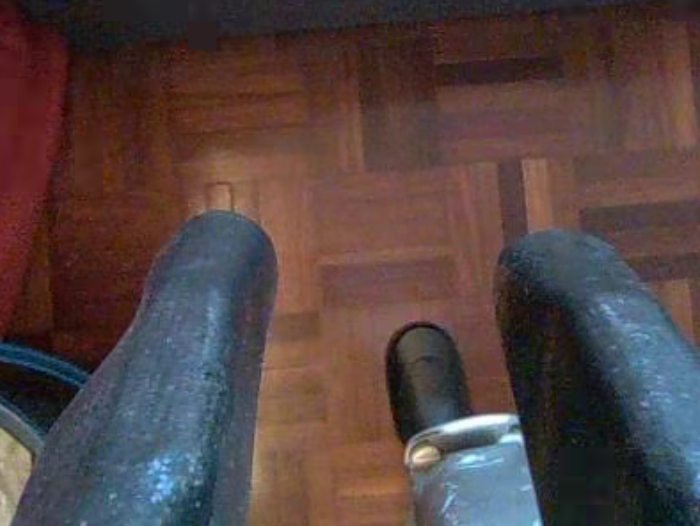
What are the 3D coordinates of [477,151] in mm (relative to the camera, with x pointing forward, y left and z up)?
(693, -122, 108)

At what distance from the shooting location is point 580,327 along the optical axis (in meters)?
0.074

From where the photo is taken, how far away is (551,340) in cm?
8.3

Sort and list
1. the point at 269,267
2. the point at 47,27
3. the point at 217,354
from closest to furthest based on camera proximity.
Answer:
1. the point at 217,354
2. the point at 269,267
3. the point at 47,27

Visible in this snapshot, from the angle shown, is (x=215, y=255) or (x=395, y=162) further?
(x=395, y=162)

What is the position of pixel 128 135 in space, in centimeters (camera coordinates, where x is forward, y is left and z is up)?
(68.5, 21.7, 12.4)

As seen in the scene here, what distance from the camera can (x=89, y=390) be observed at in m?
0.066

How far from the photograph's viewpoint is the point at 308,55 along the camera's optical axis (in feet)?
2.259

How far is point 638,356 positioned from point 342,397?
2.078 feet

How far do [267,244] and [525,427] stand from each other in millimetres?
43

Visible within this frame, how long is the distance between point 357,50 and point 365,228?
174 millimetres

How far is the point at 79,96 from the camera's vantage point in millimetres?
681

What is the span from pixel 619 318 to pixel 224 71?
25.99 inches

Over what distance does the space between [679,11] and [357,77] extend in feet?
1.073

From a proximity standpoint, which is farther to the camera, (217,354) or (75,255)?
(75,255)

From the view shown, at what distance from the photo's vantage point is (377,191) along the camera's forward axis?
692 millimetres

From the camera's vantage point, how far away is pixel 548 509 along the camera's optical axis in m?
0.088

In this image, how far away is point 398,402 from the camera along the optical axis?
65.7 centimetres

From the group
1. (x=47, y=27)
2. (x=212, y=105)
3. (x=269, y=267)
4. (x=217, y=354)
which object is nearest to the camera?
(x=217, y=354)

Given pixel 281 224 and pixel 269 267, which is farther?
pixel 281 224

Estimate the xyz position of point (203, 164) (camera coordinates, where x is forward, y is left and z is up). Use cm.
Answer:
(68.7, 14.4, 9.6)

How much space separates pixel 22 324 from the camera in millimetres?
679

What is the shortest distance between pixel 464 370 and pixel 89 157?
0.416 meters
